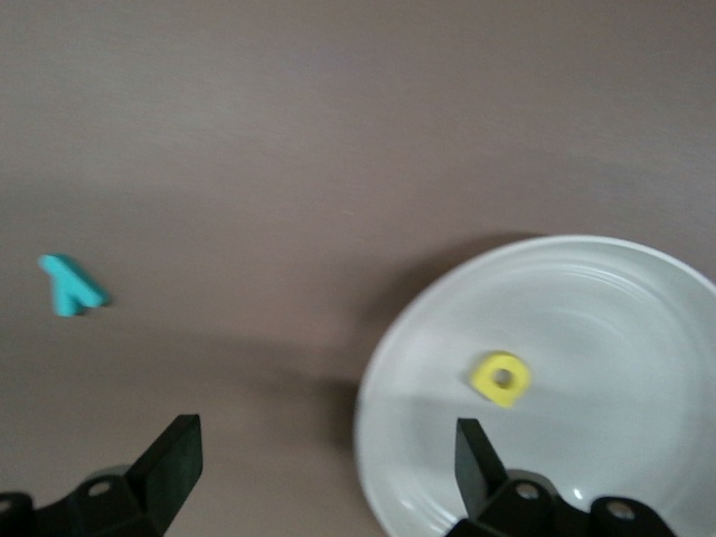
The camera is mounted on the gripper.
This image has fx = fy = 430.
camera to the beige plate at pixel column 627, row 291 distance pls
Measure in mm. Roughly is fine.
Answer:
212
camera to the spot at pixel column 641, row 455 distance pls
Measure in mm. Roughly is fine.
Answer:
231
camera to the spot at pixel column 234, row 321 distance pls
Measure in mm. Roughly is fine.
Answer:
230
camera to the spot at pixel column 653, row 476 distance pls
Measure in mm. Roughly is fine.
Answer:
231
camera to the spot at pixel column 514, row 517 distance pls
Measure in mm. Roughly is fine.
Answer:
95
camera to the spot at pixel column 454, row 336 distance pls
Measure in mm. Roughly is fine.
Answer:
220
Estimate the real-world distance between the spot at pixel column 514, row 517 and the beige plate at pixel column 627, row 291. Measure in mm. Roughly is fine.
Answer:
158
